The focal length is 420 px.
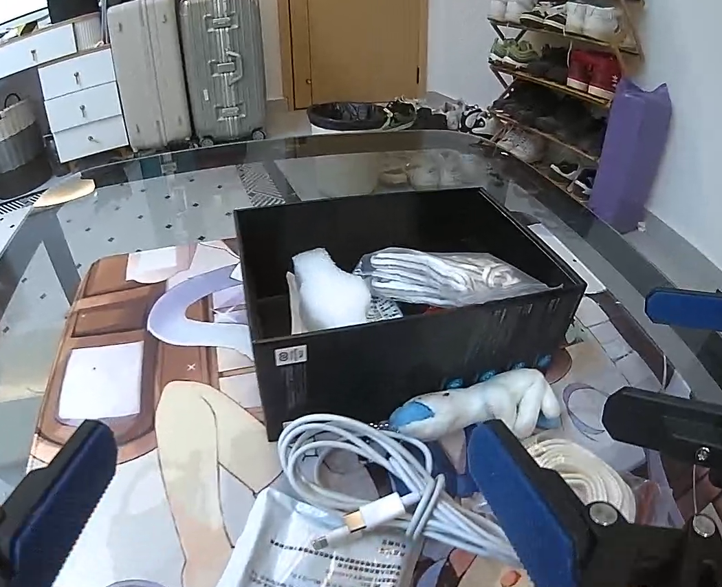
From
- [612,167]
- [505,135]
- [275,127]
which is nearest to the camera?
[612,167]

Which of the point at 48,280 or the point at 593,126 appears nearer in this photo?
the point at 48,280

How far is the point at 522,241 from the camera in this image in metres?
0.251

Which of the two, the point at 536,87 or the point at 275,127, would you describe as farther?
the point at 275,127

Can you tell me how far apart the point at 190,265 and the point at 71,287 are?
0.358 feet

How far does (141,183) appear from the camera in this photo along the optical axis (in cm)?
46.7

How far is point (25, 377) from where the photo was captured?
215mm

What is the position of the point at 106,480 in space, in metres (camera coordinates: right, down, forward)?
(-0.064, 0.049, 0.087)

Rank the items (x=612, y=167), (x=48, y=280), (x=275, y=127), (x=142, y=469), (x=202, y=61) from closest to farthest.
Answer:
(x=142, y=469) → (x=48, y=280) → (x=612, y=167) → (x=202, y=61) → (x=275, y=127)

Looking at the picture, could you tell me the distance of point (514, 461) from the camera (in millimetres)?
89

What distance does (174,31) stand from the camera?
1374mm

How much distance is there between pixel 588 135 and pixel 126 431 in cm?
165.5

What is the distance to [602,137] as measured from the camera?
1.303m

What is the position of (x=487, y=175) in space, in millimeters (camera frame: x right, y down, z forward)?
(175, -158, 539)

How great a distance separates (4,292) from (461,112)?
2079mm

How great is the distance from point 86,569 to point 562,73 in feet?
5.820

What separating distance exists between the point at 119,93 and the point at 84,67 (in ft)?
0.690

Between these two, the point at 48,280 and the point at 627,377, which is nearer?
the point at 627,377

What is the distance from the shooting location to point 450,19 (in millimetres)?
2042

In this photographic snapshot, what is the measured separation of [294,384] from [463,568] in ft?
0.380

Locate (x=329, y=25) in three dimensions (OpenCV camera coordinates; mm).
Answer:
(-122, -1495, 2023)

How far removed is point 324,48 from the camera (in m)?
2.101

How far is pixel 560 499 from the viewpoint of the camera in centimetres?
7.3
